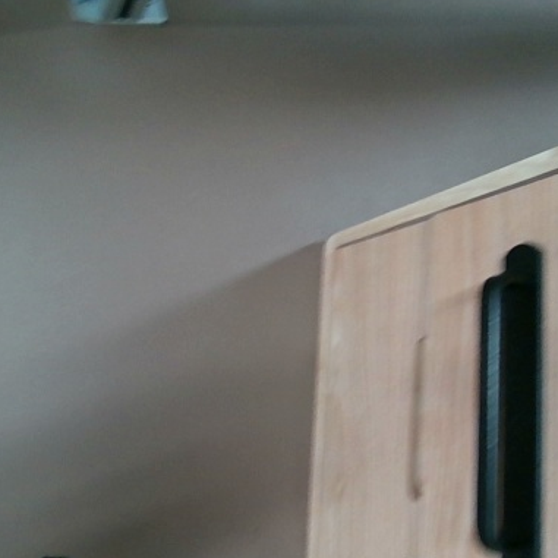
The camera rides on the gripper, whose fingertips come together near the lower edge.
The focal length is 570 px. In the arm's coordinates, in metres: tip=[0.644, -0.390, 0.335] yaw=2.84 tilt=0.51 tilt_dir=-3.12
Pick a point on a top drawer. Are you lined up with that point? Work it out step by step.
Top drawer: pixel (456, 366)
Going straight down, the gripper lands at: (68, 422)
Gap right in the image ≈ 0.212 m
Gap up in the image ≈ 0.042 m
Image right, in the arm's axes = (cos(yaw), sin(yaw)) = (cos(2.84), sin(2.84)) = (-0.955, 0.297)
Image up, in the arm's axes = (-sin(yaw), cos(yaw)) = (-0.297, -0.955)
Move = gap right × image right + gap up × image up = 0.212 × (-0.955, 0.297) + 0.042 × (-0.297, -0.955) = (-0.215, 0.023) m
Target = tip + move = (0.644, -0.390) + (-0.215, 0.023) = (0.429, -0.367) m
Distance to move = √((-0.215)² + 0.023²) = 0.216 m
Lined up (within 0.02 m)? 0.216 ≥ 0.02, so no
